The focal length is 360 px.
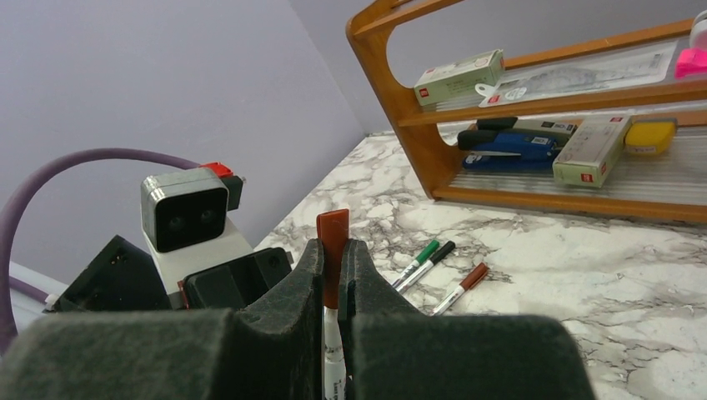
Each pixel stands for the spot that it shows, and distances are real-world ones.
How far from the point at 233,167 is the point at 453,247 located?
20.35 inches

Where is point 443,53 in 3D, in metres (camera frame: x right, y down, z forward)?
(0.165, -0.283, 0.685)

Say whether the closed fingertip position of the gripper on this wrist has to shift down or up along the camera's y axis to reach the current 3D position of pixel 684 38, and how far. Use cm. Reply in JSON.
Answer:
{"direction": "up", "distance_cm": 17.7}

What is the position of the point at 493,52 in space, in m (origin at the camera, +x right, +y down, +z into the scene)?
(0.180, -0.197, 0.469)

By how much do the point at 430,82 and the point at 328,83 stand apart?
48.8cm

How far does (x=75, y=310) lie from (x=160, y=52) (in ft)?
2.005

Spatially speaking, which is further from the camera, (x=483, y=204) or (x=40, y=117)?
(x=40, y=117)

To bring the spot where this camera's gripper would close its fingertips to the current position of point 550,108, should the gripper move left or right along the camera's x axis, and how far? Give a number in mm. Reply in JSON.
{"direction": "right", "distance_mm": 204}

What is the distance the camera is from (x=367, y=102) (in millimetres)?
930

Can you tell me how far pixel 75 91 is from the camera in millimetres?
608

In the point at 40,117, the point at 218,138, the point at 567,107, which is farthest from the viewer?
the point at 218,138

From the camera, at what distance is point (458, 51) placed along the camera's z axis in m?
0.659

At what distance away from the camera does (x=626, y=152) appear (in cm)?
46.1

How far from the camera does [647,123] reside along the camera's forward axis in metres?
0.450

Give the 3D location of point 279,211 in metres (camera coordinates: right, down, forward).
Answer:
(-0.184, 0.021, 0.870)

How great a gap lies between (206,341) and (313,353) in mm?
36

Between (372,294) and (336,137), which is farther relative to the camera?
(336,137)

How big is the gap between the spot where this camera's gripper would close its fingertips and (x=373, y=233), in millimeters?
473

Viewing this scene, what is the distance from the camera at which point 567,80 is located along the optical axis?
1.259ft

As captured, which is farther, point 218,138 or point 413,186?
point 218,138

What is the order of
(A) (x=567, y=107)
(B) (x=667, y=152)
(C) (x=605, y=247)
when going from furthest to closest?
(B) (x=667, y=152)
(C) (x=605, y=247)
(A) (x=567, y=107)

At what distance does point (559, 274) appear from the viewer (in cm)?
39.4

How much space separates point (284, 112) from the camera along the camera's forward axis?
33.91 inches

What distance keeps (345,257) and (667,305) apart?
1.164ft

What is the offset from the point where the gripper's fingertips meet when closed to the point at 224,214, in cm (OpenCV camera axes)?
(-7.3, -1.1, 7.1)

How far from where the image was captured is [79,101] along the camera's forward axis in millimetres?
612

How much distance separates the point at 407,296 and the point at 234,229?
0.998 feet
